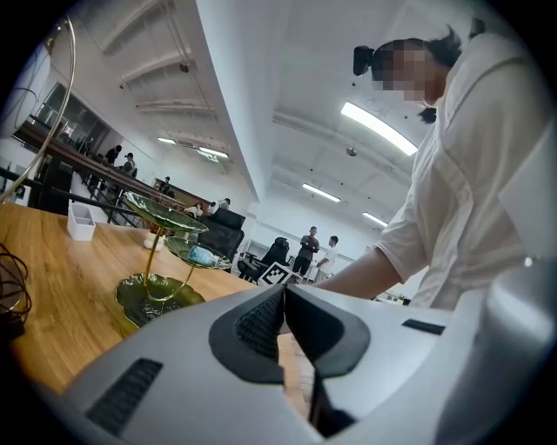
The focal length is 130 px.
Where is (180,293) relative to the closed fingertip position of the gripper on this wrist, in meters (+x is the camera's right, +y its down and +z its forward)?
(-0.323, 0.175, 0.218)

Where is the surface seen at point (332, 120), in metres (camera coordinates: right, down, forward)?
(1.024, -1.973, 2.084)

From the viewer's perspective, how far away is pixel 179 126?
11.105 ft

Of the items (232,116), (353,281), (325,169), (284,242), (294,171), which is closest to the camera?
(353,281)

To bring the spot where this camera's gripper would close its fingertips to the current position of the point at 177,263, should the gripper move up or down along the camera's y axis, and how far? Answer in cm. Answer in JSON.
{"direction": "down", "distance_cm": 15.0}

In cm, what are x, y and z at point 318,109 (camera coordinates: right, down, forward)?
(73.1, -211.0, 198.5)

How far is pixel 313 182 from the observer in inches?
171.56

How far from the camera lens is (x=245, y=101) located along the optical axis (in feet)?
4.583

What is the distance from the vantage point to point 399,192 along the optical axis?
2.909m

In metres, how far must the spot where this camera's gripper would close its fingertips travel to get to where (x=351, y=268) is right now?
0.223

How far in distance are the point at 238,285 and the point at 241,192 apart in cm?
461.1

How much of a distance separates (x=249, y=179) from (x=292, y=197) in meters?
2.279

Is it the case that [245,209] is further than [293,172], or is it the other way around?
[245,209]

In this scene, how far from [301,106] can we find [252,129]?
3.555ft

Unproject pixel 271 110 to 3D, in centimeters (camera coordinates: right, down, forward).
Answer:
(-16.5, -225.3, 220.1)

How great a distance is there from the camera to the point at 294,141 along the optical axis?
2.969 m

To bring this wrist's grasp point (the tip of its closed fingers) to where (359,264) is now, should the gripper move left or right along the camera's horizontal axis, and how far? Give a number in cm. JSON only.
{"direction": "right", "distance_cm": 16.7}

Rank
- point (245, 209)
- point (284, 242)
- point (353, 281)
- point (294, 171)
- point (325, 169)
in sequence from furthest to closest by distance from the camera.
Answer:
point (245, 209) > point (294, 171) > point (325, 169) > point (284, 242) > point (353, 281)

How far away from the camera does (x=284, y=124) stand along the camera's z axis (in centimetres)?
246.2

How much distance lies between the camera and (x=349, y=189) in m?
3.858

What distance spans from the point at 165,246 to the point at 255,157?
2827 mm

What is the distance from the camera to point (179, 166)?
450.7cm

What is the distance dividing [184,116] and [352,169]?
17.312 feet

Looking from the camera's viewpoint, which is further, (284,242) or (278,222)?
(278,222)

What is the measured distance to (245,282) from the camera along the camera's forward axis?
27.61 inches

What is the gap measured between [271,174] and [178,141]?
4.056 meters

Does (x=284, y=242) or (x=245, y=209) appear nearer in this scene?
(x=284, y=242)
